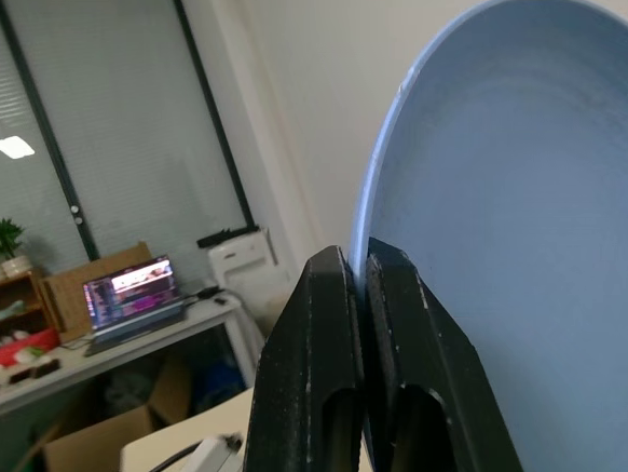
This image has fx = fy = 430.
1. what's the gap in depth from the spot at (414, 184) to the spot at (602, 63)
(in cm) Number only.
3.4
2. what's the gap in depth from the spot at (316, 331) to the spot at (406, 226)
(in cm) Number only.
4.8
3. what's the gap in depth from the spot at (378, 157) to the spot at (542, 4)
(in cm) Number only.
3.6
